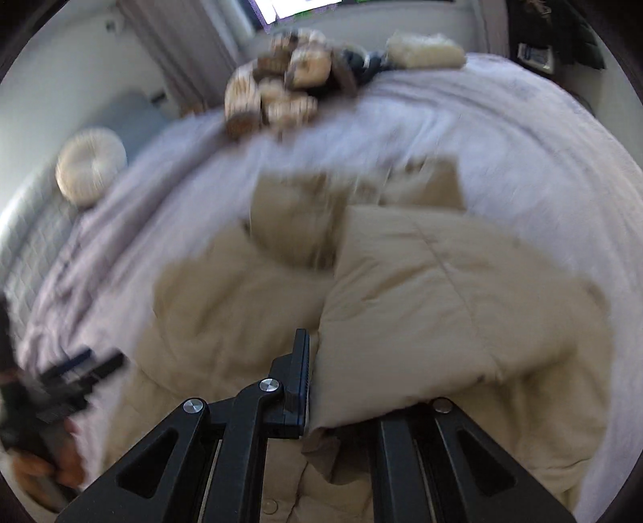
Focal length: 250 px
Input: farther from camera: the spot at pixel (208, 414) than the spot at pixel (194, 271)?
Output: No
Input: Of the spot at pixel (279, 351) and the spot at pixel (130, 337), which one is farther from the camera? Tell me briefly.
Output: The spot at pixel (130, 337), by depth.
Input: Distance from the spot at pixel (208, 414) to the spot at pixel (279, 351)? Tell me briefly.
Output: About 14.4 centimetres apart.
